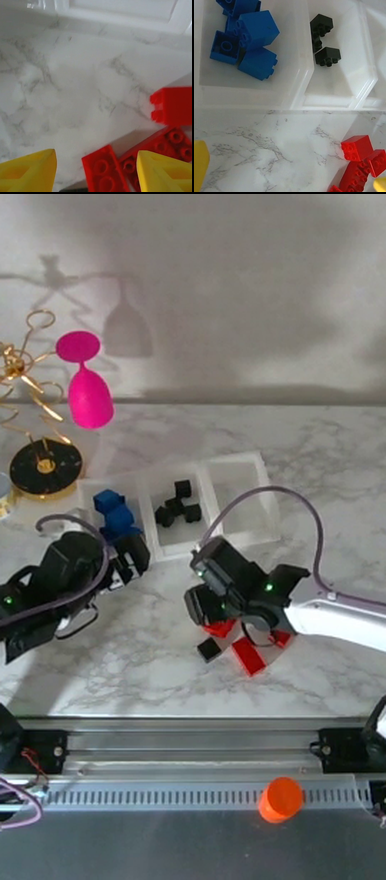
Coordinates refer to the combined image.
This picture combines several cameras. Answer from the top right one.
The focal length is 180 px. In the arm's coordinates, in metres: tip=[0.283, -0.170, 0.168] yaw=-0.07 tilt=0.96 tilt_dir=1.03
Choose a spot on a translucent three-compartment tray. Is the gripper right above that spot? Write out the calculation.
Translucent three-compartment tray: pixel (305, 77)
Going straight down, the gripper lands at: (231, 150)
Gap right in the image ≈ 0.061 m
Gap up in the image ≈ 0.086 m
Image right, in the arm's axes = (cos(yaw), sin(yaw)) = (cos(-0.07), sin(-0.07)) = (0.998, -0.070)
Image up, in the arm's axes = (-sin(yaw), cos(yaw)) = (0.070, 0.998)
Move = gap right × image right + gap up × image up = 0.061 × (0.998, -0.070) + 0.086 × (0.070, 0.998) = (0.067, 0.082) m
Goal = tip + move = (0.283, -0.170) + (0.067, 0.082) = (0.350, -0.088) m
Length of the move = √(0.067² + 0.082²) = 0.106 m
Lined up (within 0.02 m)? 0.106 ≥ 0.02, so no
